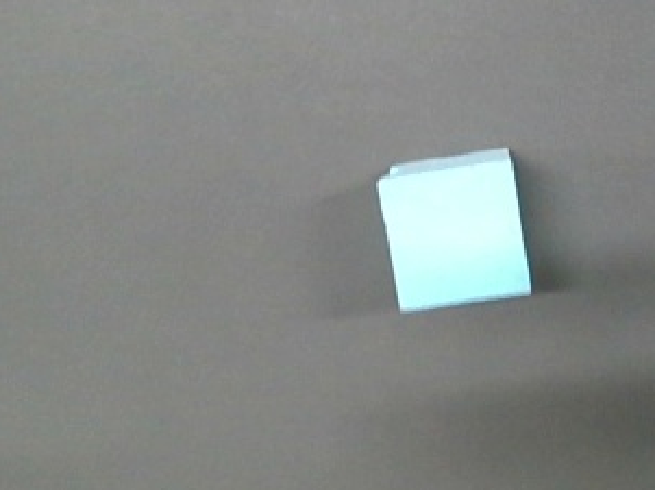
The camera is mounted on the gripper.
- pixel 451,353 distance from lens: 43.2 centimetres.
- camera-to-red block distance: No red block in this image.
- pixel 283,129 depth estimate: 42.7 centimetres.
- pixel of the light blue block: 455,231
